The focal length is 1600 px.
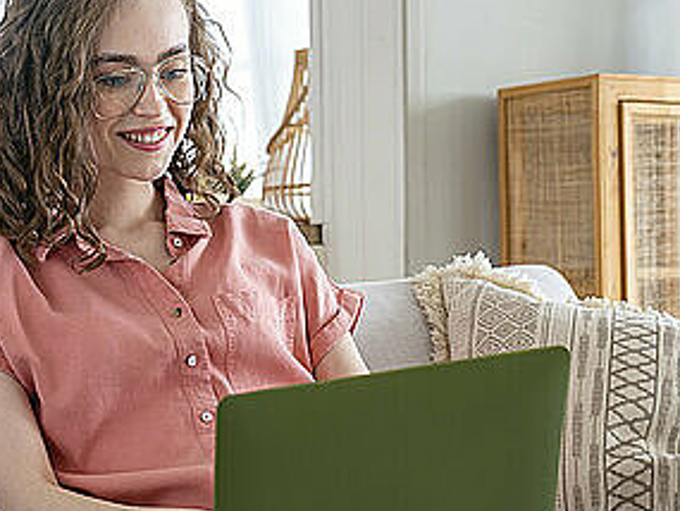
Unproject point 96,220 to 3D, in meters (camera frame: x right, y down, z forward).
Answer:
(-0.26, -0.04, 1.73)

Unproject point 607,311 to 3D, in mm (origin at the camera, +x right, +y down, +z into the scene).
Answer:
(333, 70, 2008)

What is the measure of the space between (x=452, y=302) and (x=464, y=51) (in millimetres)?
1521

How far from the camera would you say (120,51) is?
169 cm

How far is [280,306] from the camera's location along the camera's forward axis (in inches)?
69.6

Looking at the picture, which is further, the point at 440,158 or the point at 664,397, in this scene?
the point at 440,158

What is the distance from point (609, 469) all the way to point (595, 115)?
1.39 metres

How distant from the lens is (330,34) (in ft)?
11.6

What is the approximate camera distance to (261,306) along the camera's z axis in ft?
5.67

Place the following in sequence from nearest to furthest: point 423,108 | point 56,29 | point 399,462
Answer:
point 399,462 < point 56,29 < point 423,108

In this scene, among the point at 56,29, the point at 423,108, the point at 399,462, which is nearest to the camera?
the point at 399,462

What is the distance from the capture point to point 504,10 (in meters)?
3.56

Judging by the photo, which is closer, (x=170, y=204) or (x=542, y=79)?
(x=170, y=204)

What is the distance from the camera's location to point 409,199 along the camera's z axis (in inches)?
135

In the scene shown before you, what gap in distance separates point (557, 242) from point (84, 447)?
1.87 metres

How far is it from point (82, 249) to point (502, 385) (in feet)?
1.91

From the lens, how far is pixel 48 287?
1643 mm

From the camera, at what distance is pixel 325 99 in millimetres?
3521

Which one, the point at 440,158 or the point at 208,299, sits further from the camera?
the point at 440,158

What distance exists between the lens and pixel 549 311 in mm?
2013

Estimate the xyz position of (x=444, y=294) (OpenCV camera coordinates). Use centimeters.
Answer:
(14, 5, 208)

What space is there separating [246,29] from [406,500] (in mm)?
2848

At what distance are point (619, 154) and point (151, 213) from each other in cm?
160
